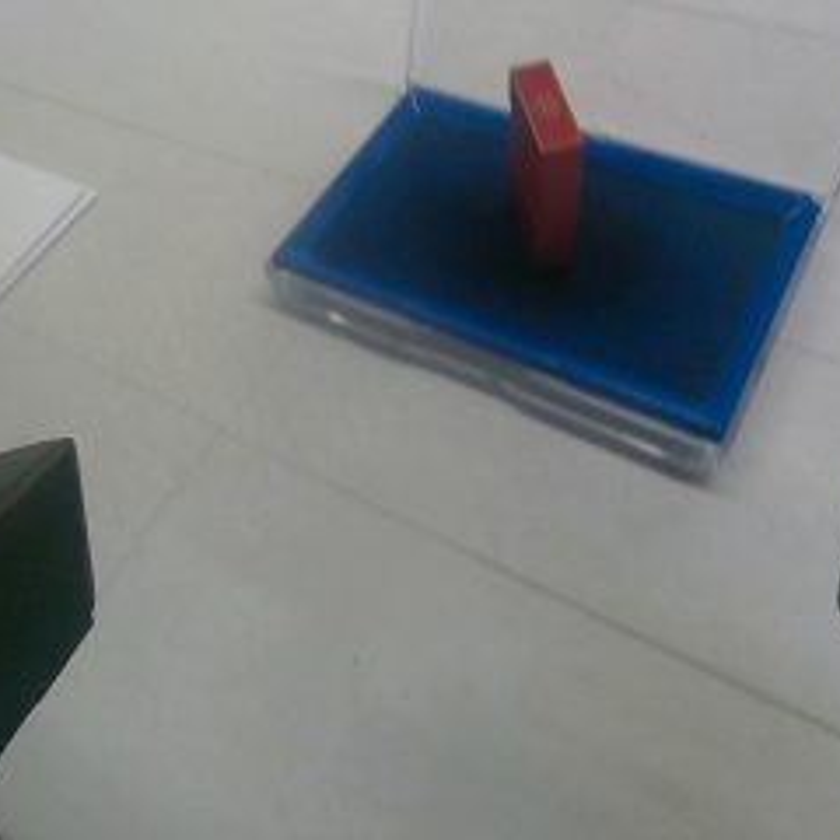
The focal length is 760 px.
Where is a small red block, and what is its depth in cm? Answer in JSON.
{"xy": [547, 159], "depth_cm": 17.8}
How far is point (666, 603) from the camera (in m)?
0.176
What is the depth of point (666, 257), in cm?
20.7
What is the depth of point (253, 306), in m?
0.236
